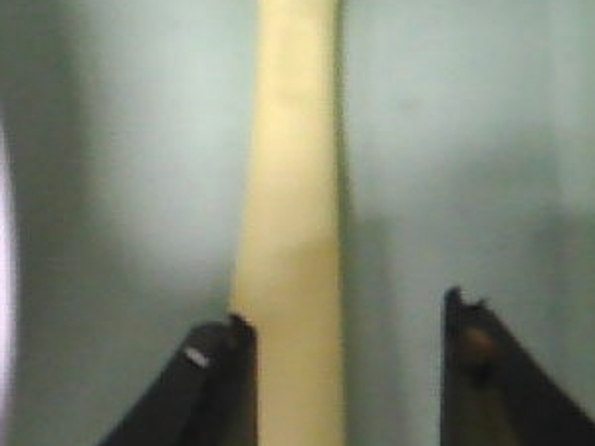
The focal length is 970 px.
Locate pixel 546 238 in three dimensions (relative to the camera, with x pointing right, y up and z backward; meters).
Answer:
(0.038, -0.002, -0.150)

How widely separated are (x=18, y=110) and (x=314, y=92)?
0.05 metres

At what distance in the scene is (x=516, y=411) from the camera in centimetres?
9.0

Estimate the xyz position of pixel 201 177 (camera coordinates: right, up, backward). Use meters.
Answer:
(-0.015, 0.007, -0.152)

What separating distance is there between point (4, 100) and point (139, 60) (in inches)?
0.86

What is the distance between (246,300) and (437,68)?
0.05 m

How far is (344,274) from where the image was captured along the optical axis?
0.15 meters

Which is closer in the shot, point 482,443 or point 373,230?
point 482,443

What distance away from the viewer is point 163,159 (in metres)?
0.15

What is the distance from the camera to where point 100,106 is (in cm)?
15.2

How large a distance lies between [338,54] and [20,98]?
0.164ft

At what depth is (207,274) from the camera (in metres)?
0.15

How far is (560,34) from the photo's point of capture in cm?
14.8

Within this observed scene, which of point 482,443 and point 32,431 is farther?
point 32,431

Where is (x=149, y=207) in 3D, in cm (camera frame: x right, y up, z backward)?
(-2.3, 0.3, -15.3)

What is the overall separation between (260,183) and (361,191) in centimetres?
1.6

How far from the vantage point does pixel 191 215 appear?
0.15m

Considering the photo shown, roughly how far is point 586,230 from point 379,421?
1.69 inches

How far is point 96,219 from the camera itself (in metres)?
0.15

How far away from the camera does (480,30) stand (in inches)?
5.86

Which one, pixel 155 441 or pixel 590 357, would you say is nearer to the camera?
pixel 155 441
